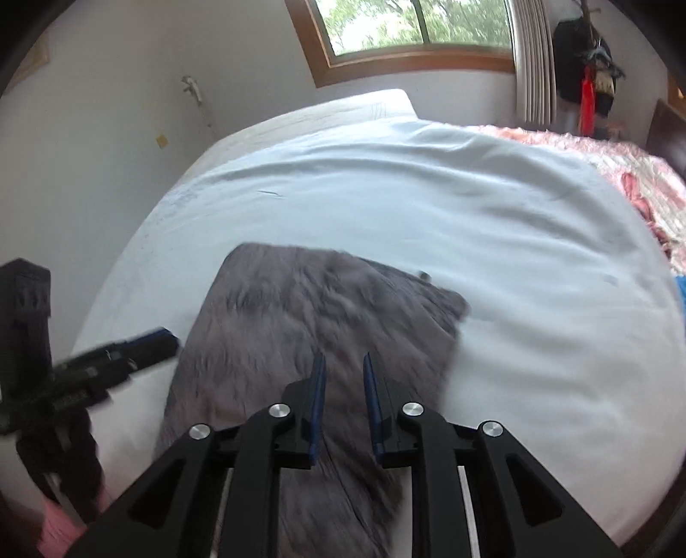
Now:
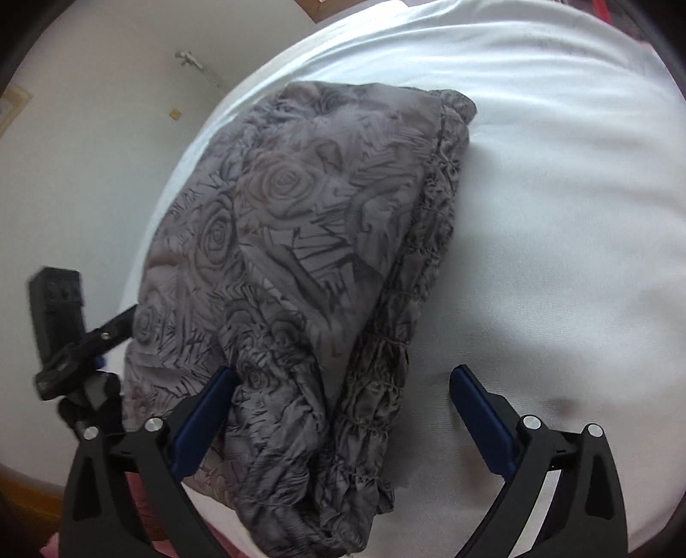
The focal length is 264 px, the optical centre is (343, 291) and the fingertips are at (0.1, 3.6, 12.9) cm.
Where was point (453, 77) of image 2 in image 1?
[450, 245]
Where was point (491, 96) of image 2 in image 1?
[477, 286]
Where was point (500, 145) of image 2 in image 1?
[476, 341]
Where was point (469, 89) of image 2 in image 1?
[460, 269]
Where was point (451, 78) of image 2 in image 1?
[447, 247]
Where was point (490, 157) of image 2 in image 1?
[468, 349]
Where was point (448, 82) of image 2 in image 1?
[444, 252]
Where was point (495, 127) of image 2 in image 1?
[476, 321]
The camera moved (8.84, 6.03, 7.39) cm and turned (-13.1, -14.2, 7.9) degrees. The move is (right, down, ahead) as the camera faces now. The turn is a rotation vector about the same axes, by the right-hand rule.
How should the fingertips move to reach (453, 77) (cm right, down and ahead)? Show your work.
In image 1: (450, 245)
Lens distortion: too large to triangulate
Depth by eye ≈ 14.9 cm
Right of the camera ≈ 9.1 cm
Down from the camera ≈ -17.7 cm
Offset = (right, down, depth) - fingertips = (9.1, -17.7, 14.9) - (0.1, 3.6, 12.9) = (9.0, -21.3, 2.0) cm
Between the fingers? no
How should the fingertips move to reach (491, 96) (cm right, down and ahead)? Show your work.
In image 1: (477, 286)
Lens distortion: too large to triangulate
Depth by eye ≈ 12.5 cm
Right of the camera ≈ 10.5 cm
Down from the camera ≈ -13.7 cm
Offset = (right, down, depth) - fingertips = (10.5, -13.7, 12.5) - (0.1, 3.6, 12.9) = (10.4, -17.3, -0.4) cm
Between the fingers? no
